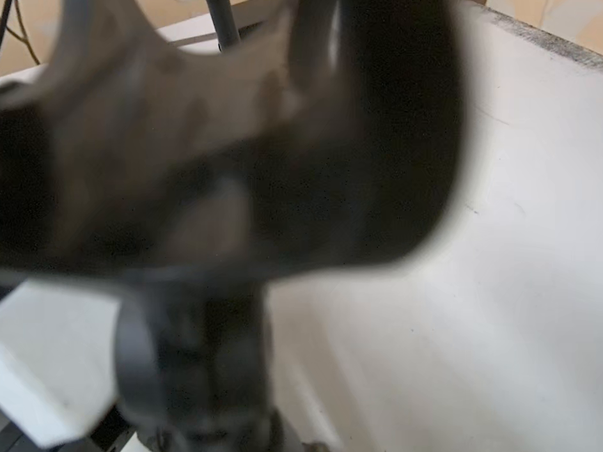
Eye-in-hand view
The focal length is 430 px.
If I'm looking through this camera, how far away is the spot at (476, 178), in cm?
34.3 cm

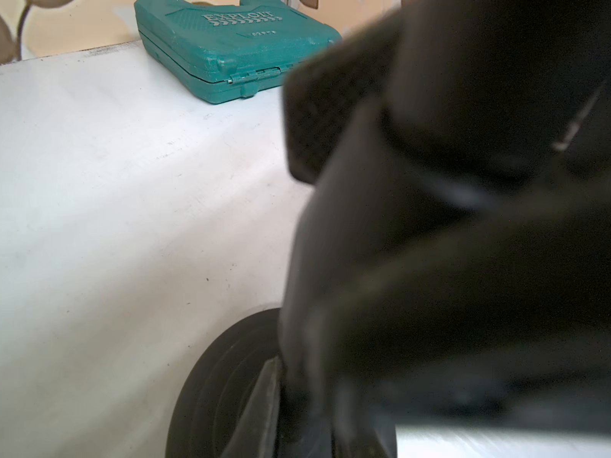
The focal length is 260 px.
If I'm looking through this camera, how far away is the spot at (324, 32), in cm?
38.1 cm

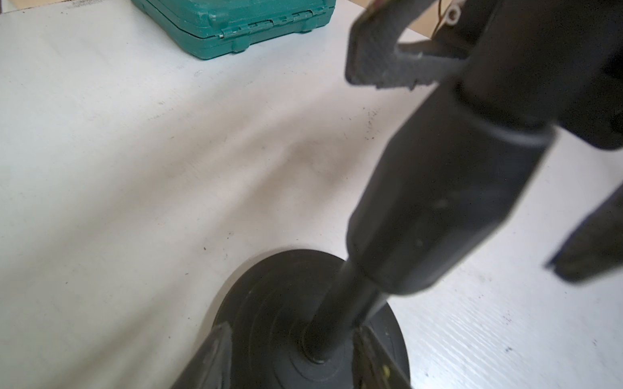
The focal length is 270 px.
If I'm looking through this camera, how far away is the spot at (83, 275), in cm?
15.3 cm

